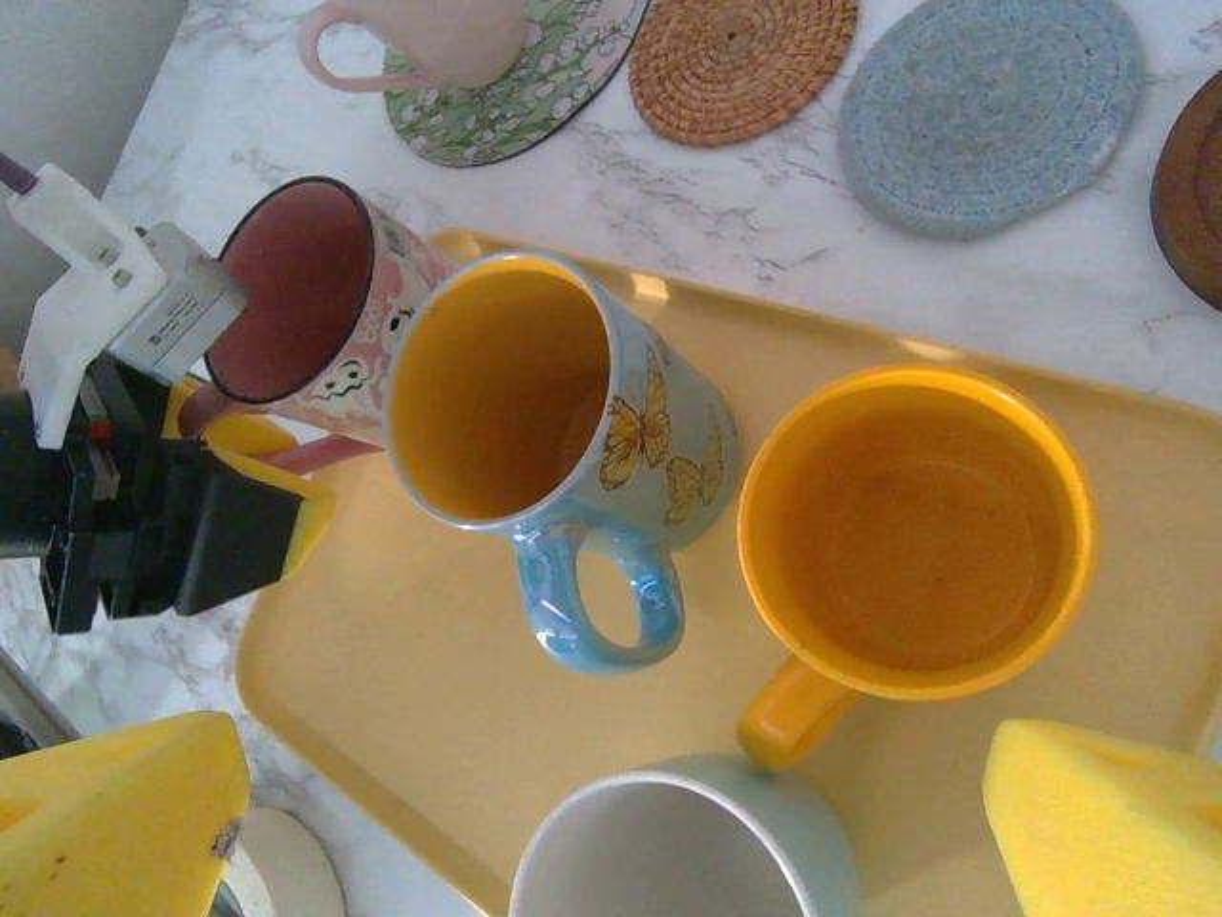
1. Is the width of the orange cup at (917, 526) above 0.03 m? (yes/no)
Yes.
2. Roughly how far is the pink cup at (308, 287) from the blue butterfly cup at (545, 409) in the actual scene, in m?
Around 0.107 m, point to point.
